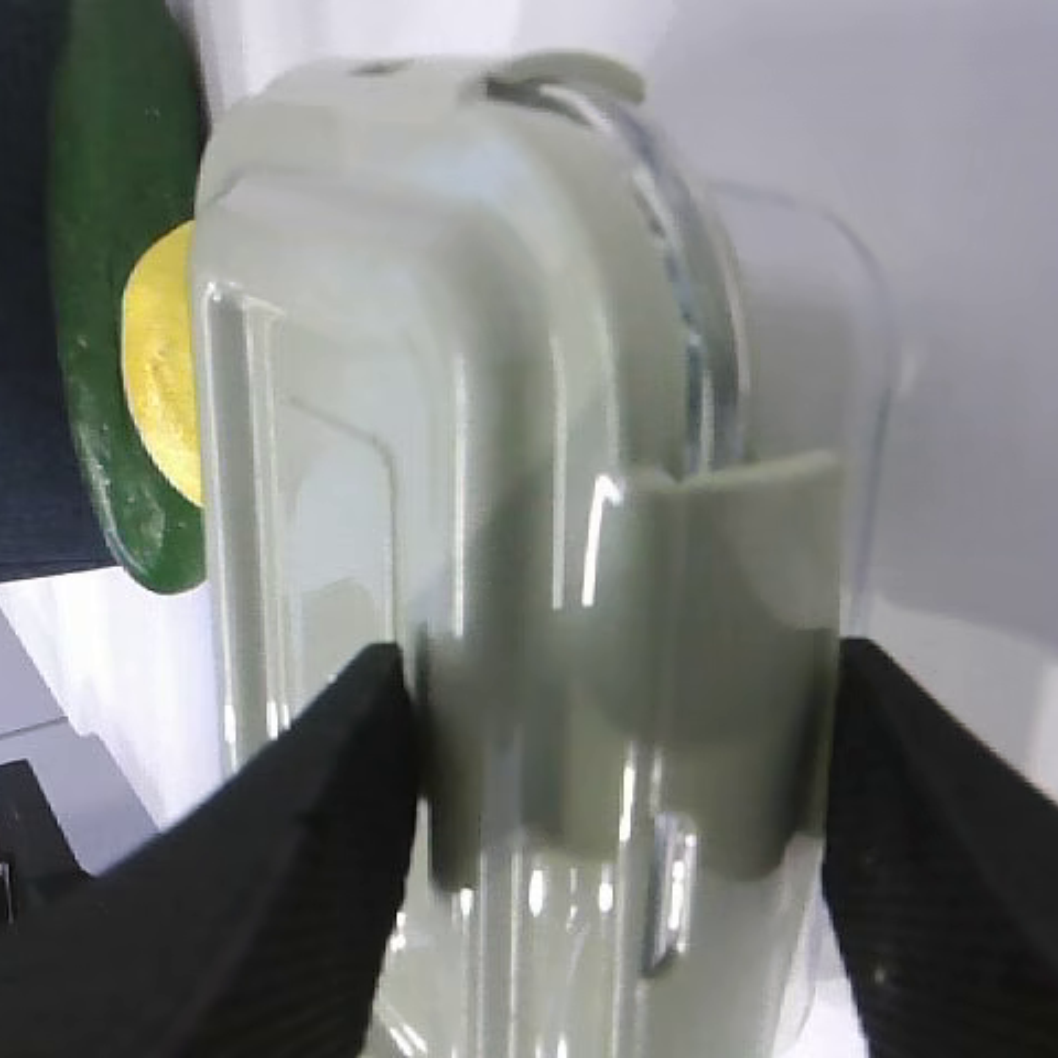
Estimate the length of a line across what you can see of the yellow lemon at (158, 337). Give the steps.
Real size ≈ 5.2 cm
Opposite edges: (155, 242), (163, 476)
Size in the image = √((163 - 155)² + (476 - 242)²) = 234 px
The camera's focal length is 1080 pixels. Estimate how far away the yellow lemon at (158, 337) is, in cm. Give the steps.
Distance = focal length · real size / size in the image = 1080 · 5.2 / 234 = 24.0 cm
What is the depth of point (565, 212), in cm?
8.7
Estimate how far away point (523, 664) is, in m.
0.098
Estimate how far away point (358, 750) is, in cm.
9.6
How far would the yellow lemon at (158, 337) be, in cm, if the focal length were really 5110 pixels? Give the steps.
Distance = focal length · real size / size in the image = 5110 · 5.2 / 234 = 113.6 cm
